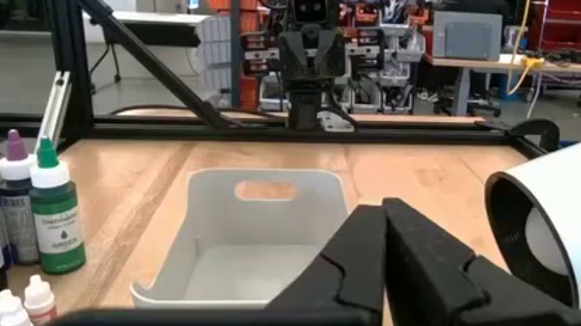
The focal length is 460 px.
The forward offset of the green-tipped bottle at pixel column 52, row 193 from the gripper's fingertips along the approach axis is 234 millimetres.
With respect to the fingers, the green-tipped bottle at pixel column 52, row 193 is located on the left.
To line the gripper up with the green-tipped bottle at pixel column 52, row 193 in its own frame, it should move 245 millimetres left and 118 millimetres down.
